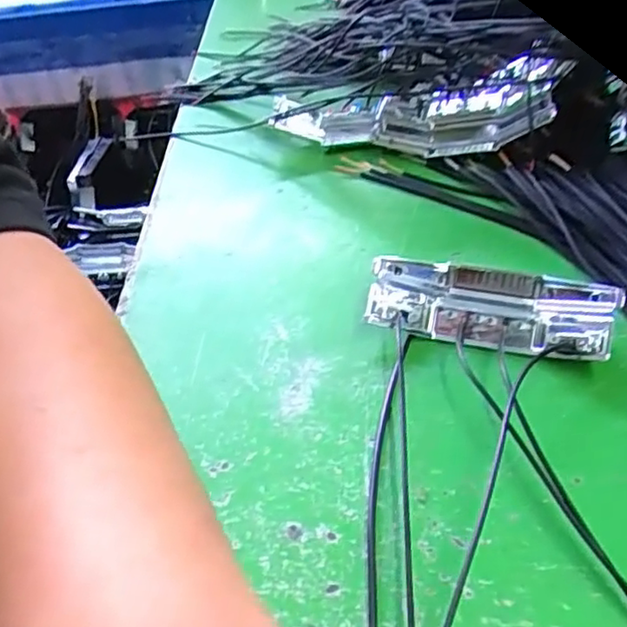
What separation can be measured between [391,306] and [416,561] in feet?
0.347

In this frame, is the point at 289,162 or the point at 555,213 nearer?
the point at 555,213

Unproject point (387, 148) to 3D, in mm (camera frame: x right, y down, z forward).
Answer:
(44, -98, 397)

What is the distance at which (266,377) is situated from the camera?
28.1cm

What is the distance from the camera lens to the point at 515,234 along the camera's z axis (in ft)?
1.112

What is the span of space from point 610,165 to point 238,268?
0.197m

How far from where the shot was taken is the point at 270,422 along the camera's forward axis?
26.2 centimetres

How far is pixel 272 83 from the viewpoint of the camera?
1.449 feet

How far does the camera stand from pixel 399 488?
0.235 meters

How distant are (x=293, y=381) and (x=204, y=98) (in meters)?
0.274

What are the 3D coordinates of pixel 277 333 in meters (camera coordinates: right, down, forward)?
(-0.016, 0.009, 0.299)

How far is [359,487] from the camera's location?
0.777 feet

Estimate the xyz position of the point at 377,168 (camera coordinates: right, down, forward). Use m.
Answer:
(0.037, -0.083, 0.387)

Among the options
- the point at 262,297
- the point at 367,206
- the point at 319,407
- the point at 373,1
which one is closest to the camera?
the point at 319,407

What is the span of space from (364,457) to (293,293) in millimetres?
100

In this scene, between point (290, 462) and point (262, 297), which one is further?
point (262, 297)

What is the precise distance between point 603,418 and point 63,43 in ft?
2.560

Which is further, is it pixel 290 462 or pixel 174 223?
pixel 174 223

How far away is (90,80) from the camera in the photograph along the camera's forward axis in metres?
0.836

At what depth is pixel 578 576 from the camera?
20.6 centimetres

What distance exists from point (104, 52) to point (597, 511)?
0.790 metres

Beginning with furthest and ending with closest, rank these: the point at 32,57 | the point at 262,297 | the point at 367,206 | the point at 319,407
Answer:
the point at 32,57
the point at 367,206
the point at 262,297
the point at 319,407

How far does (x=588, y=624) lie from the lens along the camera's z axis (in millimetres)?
196
